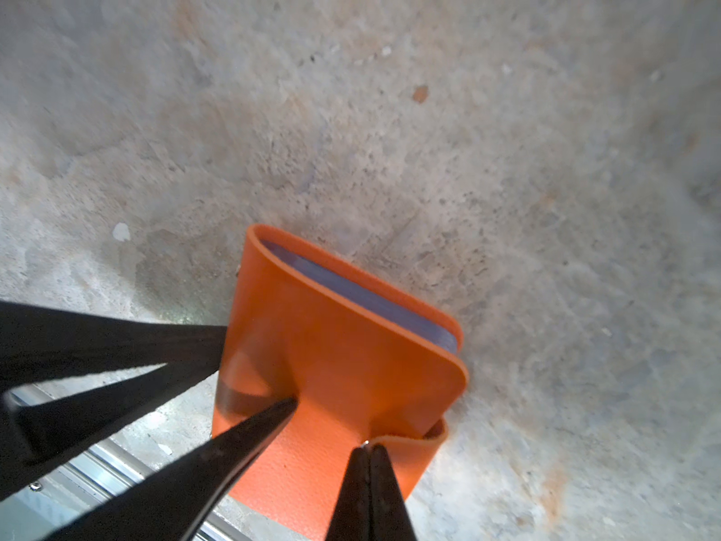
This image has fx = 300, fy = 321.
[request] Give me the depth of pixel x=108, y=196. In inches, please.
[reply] approximately 4.6 inches
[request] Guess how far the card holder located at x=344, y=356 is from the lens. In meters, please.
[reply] approximately 0.088 meters
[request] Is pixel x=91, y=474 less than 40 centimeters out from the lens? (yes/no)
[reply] yes
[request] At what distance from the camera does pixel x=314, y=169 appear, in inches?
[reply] approximately 3.6 inches
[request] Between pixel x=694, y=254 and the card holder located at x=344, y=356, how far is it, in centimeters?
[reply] approximately 8.8 centimeters
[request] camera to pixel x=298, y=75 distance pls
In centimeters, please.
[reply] approximately 8.4 centimeters
